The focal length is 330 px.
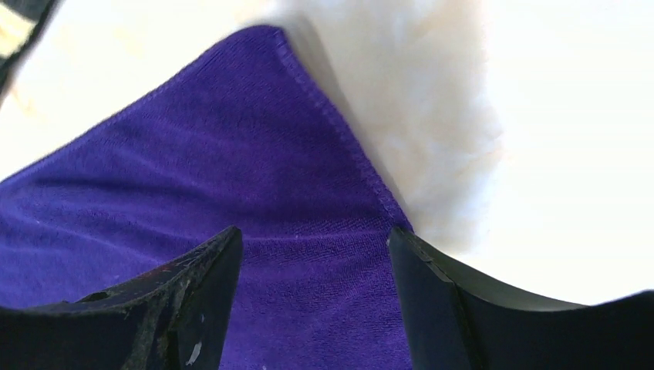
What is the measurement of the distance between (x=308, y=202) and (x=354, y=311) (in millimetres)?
71

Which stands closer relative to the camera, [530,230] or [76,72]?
[530,230]

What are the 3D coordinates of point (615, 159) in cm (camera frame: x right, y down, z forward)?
(10.2, -1.0, 11.6)

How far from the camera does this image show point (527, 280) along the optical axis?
14.1cm

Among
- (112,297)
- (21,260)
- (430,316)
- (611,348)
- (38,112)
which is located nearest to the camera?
(611,348)

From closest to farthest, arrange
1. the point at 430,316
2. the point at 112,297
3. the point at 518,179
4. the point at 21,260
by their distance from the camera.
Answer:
1. the point at 112,297
2. the point at 430,316
3. the point at 518,179
4. the point at 21,260

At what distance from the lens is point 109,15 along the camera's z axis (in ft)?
0.542

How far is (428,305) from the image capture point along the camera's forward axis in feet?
0.327

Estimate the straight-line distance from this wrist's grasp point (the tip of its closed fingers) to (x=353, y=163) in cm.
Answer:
3.6

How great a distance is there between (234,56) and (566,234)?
0.515ft

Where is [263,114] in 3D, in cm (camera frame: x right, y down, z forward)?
(-3.1, -3.5, 15.9)

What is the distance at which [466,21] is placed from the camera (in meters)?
0.117

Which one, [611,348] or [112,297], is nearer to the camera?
[611,348]

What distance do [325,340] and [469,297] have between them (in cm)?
15.2

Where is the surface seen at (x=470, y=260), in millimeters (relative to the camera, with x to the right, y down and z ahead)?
(63, 32, 146)

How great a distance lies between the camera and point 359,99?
139 mm

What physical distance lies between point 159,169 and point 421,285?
0.165 m

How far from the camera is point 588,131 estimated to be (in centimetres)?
11.6

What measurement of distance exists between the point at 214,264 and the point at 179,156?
0.329ft

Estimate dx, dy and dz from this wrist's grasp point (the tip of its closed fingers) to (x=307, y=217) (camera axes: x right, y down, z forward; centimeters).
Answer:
(-0.6, -0.4, 2.6)

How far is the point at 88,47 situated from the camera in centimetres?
17.6

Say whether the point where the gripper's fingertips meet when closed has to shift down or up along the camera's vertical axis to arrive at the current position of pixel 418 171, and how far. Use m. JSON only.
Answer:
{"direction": "up", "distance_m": 0.027}

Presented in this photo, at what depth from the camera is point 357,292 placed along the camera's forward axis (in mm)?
186

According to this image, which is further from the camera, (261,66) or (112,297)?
(261,66)

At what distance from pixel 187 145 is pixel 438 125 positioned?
5.13 inches

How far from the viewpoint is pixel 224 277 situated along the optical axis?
0.401ft

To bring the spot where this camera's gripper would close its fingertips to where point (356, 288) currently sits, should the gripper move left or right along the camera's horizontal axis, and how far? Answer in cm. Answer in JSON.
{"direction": "right", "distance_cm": 2.0}
